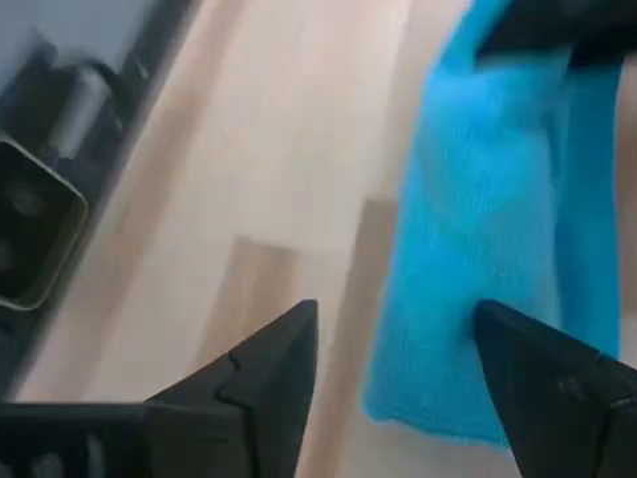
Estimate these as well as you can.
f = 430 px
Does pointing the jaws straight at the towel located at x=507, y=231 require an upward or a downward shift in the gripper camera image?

up

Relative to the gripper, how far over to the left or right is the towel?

right 3.1 cm

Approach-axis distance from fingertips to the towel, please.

1.6 cm

